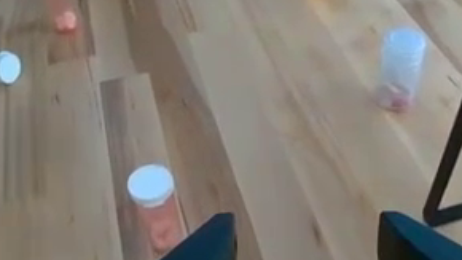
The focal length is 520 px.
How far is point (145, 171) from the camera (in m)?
0.306
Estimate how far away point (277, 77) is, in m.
0.456
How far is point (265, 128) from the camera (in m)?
0.415
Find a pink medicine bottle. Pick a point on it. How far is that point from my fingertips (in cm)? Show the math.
Where the fingertips would meet: pixel (317, 231), depth ~ 10.9 cm
Pink medicine bottle: pixel (152, 182), depth ~ 30.0 cm
Forward = object depth - fingertip depth = 30.0 - 10.9 = 19.1 cm
Right of the fingertips ~ -7.8 cm
Down from the fingertips ~ 0.4 cm
Distance = sqrt(forward**2 + right**2 + down**2) = sqrt(19.1**2 + (-7.8)**2 + 0.4**2) = 20.6 cm
